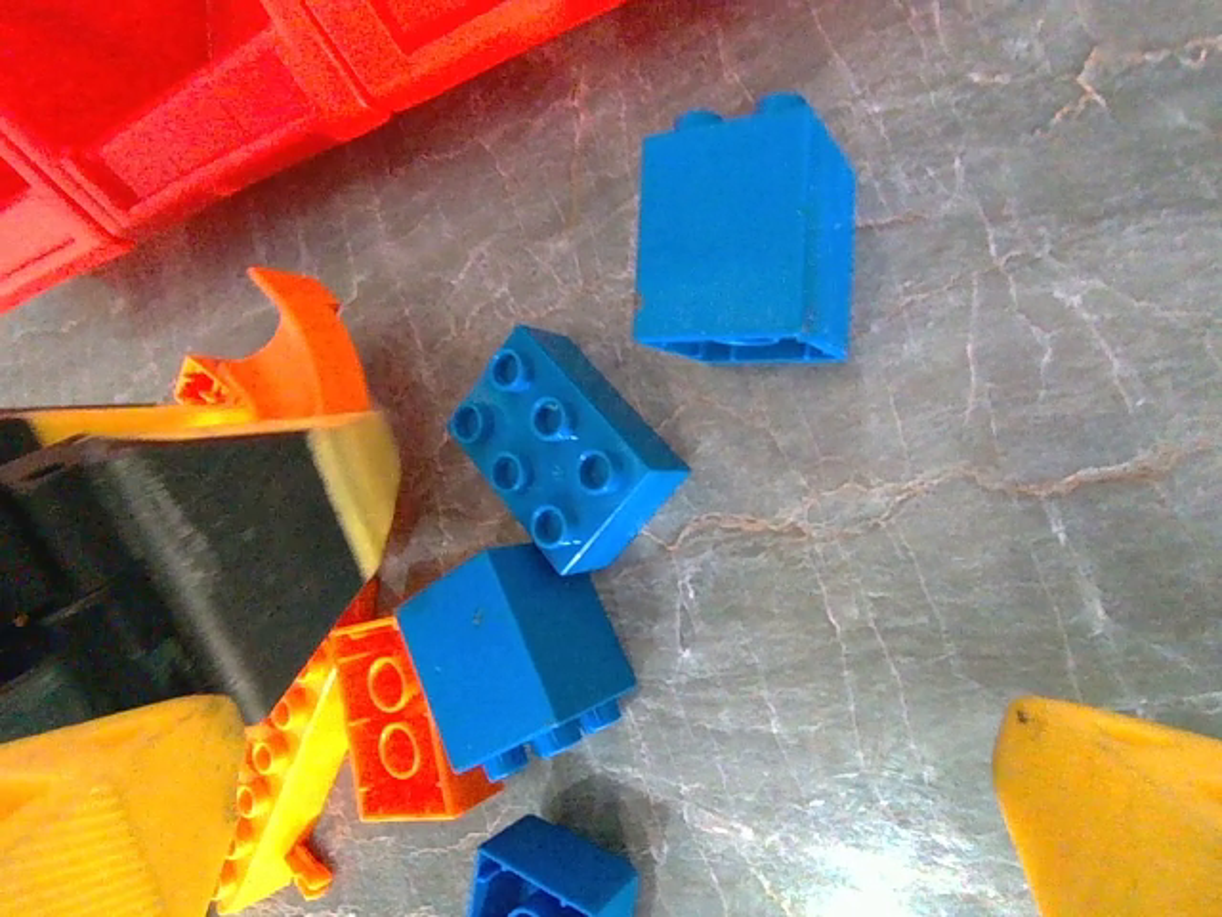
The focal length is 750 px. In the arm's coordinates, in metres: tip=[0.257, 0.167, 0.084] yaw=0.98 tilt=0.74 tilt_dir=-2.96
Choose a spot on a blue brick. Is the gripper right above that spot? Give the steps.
Blue brick: at (520, 660)
Where the gripper would land: (805, 639)
Offset right in the picture ≈ -0.048 m
Offset up in the picture ≈ -0.004 m
Picture right, in the arm's axes = (cos(yaw), sin(yaw)) = (cos(0.98), sin(0.98)) = (0.557, 0.830)
Picture up, in the arm's axes = (-sin(yaw), cos(yaw)) = (-0.830, 0.557)
Move = offset right × picture right + offset up × picture up = -0.048 × (0.557, 0.830) + (-0.004) × (-0.830, 0.557) = (-0.023, -0.042) m
Goal = tip + move = (0.257, 0.167) + (-0.023, -0.042) = (0.234, 0.125) m
Length of the move = √((-0.023)² + (-0.042)²) = 0.048 m
Lined up (within 0.02 m)? 0.048 ≥ 0.02, so no
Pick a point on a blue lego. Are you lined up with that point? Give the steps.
Blue lego: at (745, 253)
Where the gripper would land: (805, 639)
Offset right in the picture ≈ 0.002 m
Offset up in the picture ≈ 0.070 m
Picture right, in the arm's axes = (cos(yaw), sin(yaw)) = (cos(0.98), sin(0.98)) = (0.557, 0.830)
Picture up, in the arm's axes = (-sin(yaw), cos(yaw)) = (-0.830, 0.557)
Move = offset right × picture right + offset up × picture up = 0.002 × (0.557, 0.830) + 0.070 × (-0.830, 0.557) = (-0.057, 0.041) m
Goal = tip + move = (0.257, 0.167) + (-0.057, 0.041) = (0.200, 0.208) m
Length of the move = √((-0.057)² + 0.041²) = 0.070 m
Lined up (within 0.02 m)? 0.070 ≥ 0.02, so no
